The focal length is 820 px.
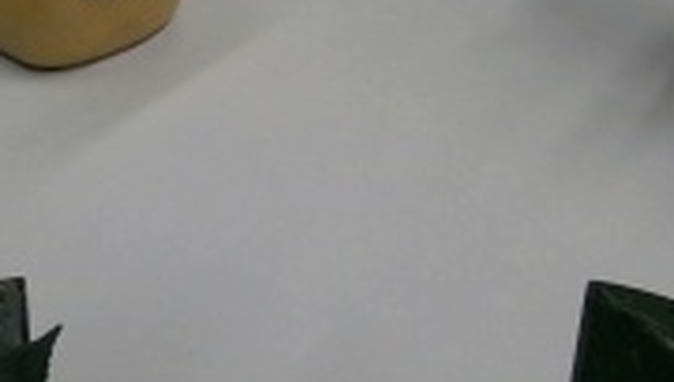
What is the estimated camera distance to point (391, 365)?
232 mm

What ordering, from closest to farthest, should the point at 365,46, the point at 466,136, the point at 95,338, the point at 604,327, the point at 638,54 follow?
1. the point at 604,327
2. the point at 95,338
3. the point at 466,136
4. the point at 365,46
5. the point at 638,54

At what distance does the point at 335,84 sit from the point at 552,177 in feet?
0.286

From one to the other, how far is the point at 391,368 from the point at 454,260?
5.1cm

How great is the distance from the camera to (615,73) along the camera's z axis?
36.5 cm

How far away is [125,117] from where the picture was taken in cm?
28.2

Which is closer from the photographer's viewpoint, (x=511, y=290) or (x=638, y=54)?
(x=511, y=290)

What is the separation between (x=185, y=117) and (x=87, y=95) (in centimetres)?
3.6

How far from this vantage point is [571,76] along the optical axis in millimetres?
357

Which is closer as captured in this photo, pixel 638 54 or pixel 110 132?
pixel 110 132

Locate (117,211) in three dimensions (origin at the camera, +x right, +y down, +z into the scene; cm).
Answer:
(-6.9, 0.6, 25.0)

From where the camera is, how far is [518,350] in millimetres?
246

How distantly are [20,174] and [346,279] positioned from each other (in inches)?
4.28

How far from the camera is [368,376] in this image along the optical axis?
0.227 meters

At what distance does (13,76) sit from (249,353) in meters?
0.140

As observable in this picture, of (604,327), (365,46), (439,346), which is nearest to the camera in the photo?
(604,327)

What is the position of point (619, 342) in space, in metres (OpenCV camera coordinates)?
(0.031, 0.017, 0.092)

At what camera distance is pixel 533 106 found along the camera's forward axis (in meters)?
0.336

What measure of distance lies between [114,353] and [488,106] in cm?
18.2

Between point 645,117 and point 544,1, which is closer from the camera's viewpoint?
point 645,117

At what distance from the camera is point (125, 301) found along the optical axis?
227 millimetres

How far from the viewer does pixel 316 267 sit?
251 millimetres

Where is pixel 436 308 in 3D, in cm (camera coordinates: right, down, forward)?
(2.9, 3.6, 25.1)
